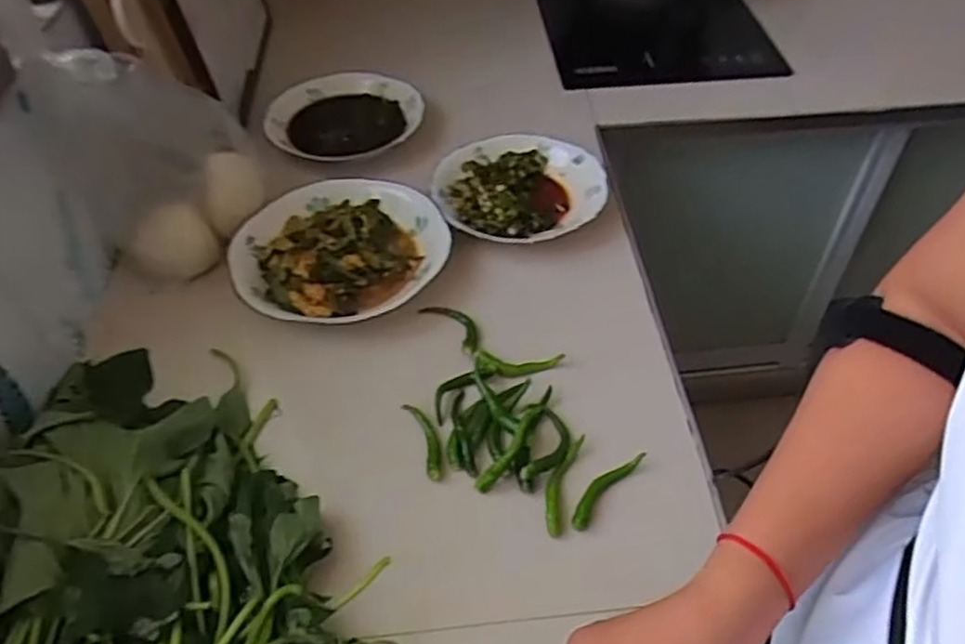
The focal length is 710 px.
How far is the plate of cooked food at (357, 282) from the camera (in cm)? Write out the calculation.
Edge pixels: (227, 251), (450, 251)
Real size ~ 23.1 cm
Size in the image = 450 - 227 = 223 px
Depth = focal length * real size / size in the image = 710 * 23.1 / 223 = 73.5 cm
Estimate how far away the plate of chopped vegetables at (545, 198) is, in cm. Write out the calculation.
Edge pixels: (431, 188), (609, 188)
Real size ~ 20.1 cm
Size in the image = 609 - 431 = 178 px
Depth = focal length * real size / size in the image = 710 * 20.1 / 178 = 80.2 cm
